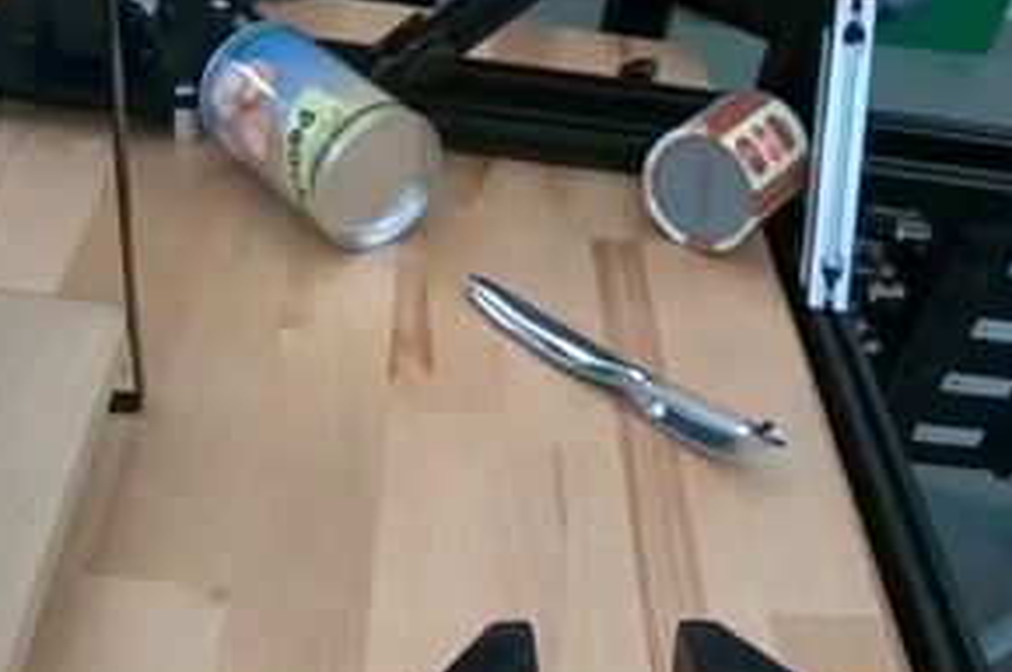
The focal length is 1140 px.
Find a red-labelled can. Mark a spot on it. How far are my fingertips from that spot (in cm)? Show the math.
Where the fingertips would meet: at (599, 665), depth: about 11.0 cm
Red-labelled can: at (730, 162), depth: about 53.7 cm
Forward = object depth - fingertip depth = 53.7 - 11.0 = 42.7 cm
Right of the fingertips: about 10.2 cm
Down from the fingertips: about -16.3 cm
Distance = sqrt(forward^2 + right^2 + down^2) = sqrt(42.7^2 + 10.2^2 + (-16.3)^2) = 46.8 cm
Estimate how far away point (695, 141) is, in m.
0.541
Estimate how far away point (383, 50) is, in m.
0.571
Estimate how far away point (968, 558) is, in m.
1.571
